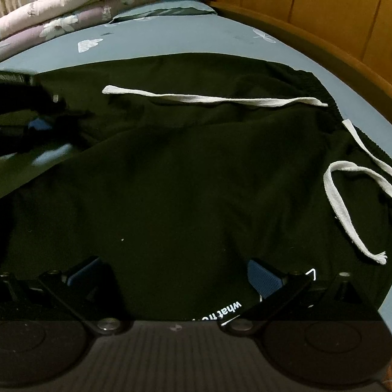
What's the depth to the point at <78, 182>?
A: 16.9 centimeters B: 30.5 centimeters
A
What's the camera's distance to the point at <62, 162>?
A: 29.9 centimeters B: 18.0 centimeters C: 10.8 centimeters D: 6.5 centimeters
B
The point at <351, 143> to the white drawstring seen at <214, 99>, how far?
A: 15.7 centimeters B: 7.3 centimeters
A
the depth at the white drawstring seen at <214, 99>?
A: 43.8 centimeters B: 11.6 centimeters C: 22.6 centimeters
C
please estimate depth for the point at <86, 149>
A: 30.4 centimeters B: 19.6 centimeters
B
